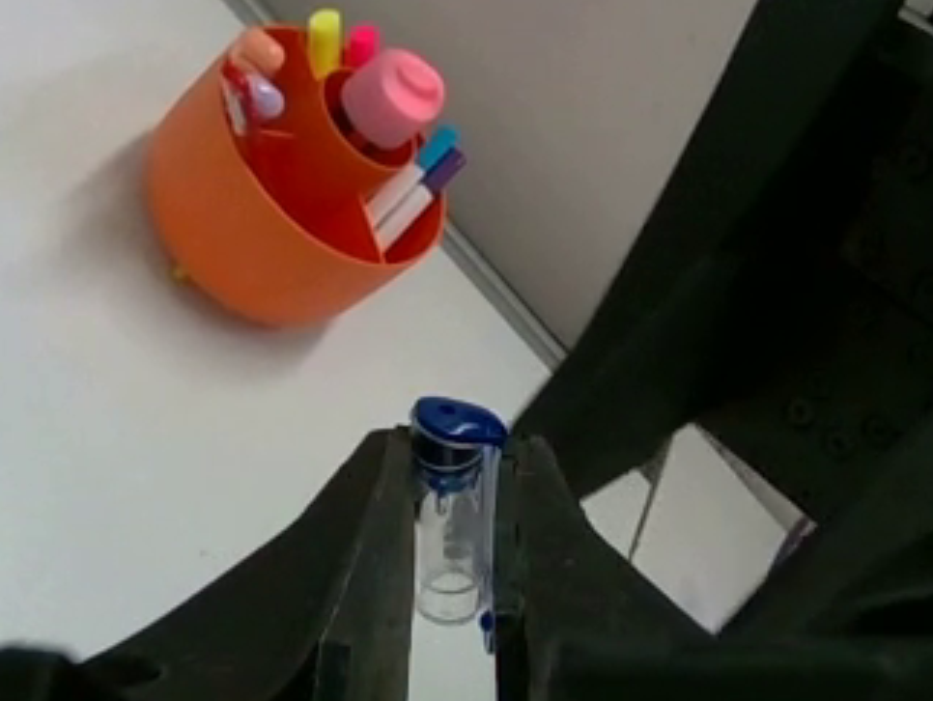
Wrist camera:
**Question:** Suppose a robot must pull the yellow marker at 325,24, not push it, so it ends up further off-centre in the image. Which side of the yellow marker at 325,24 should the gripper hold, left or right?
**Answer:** left

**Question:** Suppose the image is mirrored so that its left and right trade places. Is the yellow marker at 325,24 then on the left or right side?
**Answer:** right

